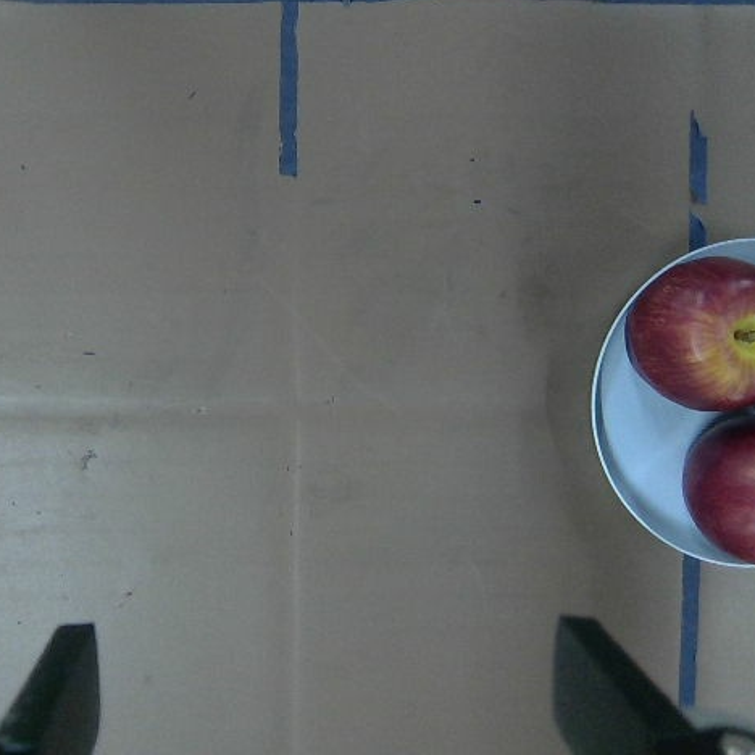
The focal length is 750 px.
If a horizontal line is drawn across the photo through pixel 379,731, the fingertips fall above it.
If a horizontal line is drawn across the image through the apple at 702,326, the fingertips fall below it.
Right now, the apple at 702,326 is 290 millimetres from the gripper tips.
